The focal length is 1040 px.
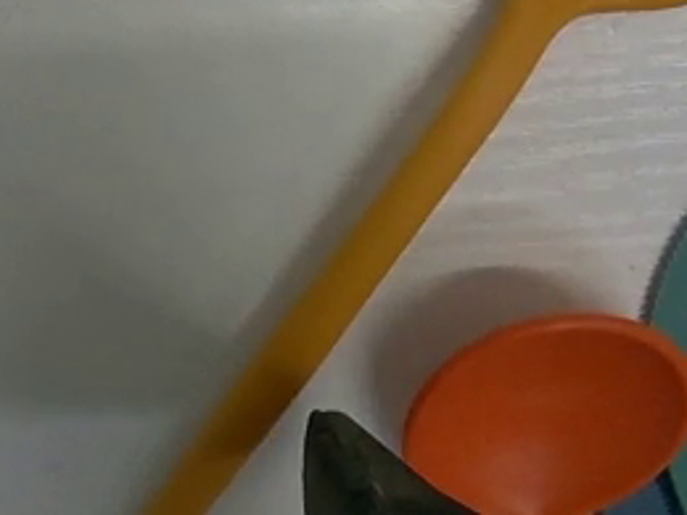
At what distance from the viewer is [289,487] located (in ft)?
0.532

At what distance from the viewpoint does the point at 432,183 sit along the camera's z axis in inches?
5.66

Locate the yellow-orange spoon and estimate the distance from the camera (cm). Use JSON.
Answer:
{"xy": [482, 67], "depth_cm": 13.8}

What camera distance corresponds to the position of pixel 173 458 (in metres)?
0.158

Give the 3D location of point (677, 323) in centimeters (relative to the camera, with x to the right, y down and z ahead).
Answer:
(4.7, 1.0, 15.7)

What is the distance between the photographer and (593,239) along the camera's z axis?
0.152 meters

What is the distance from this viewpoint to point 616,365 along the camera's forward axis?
14.6 cm

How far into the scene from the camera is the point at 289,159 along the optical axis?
14.3 cm

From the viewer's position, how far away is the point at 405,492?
0.362ft

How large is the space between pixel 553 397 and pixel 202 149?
2.35 inches

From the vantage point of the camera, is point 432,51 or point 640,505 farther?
point 640,505

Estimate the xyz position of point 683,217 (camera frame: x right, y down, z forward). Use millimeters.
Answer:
(46, -5, 152)

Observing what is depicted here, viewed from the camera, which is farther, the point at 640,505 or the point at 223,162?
the point at 640,505

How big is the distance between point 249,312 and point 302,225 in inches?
0.60

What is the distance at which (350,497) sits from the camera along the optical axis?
0.370 ft

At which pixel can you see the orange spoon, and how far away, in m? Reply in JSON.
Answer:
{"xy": [548, 423], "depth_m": 0.153}

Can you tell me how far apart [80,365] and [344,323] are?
40mm

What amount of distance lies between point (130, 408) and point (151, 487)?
0.047 ft

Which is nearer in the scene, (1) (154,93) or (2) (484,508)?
(1) (154,93)
